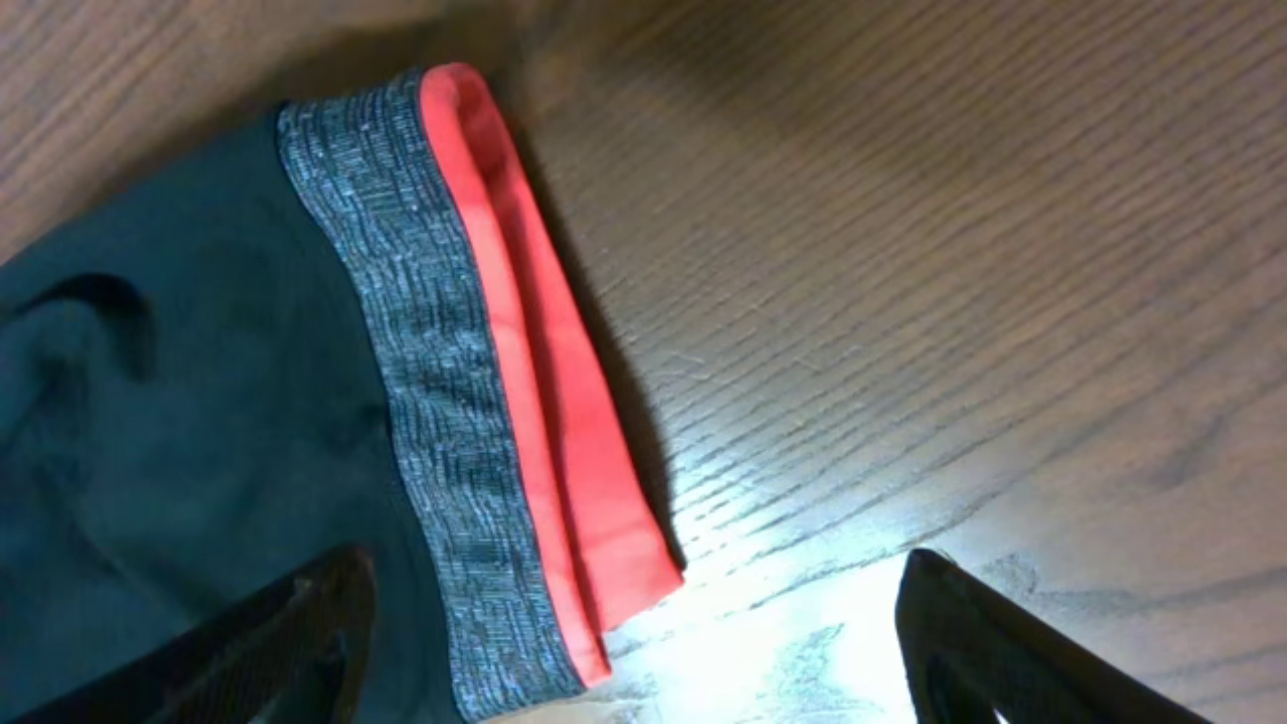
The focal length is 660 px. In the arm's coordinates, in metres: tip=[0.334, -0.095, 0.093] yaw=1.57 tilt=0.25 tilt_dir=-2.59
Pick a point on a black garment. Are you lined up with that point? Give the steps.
Black garment: at (198, 465)
Spot straight below the gripper: (687, 402)
Error right in the picture ≈ -0.150 m
Error up in the picture ≈ -0.021 m
Picture right, in the arm's axes = (cos(yaw), sin(yaw)) = (cos(1.57), sin(1.57)) = (0.001, 1.000)
Picture up, in the arm's axes = (-sin(yaw), cos(yaw)) = (-1.000, 0.001)
Move = error right * picture right + error up * picture up = -0.150 * (0.001, 1.000) + (-0.021) * (-1.000, 0.001) = (0.021, -0.150) m
New position = tip + move = (0.334, -0.095) + (0.021, -0.150) = (0.355, -0.245) m
Length of the move = sqrt(0.021^2 + (-0.150)^2) = 0.151 m
Lined up (within 0.02 m)? 0.151 >= 0.02, so no
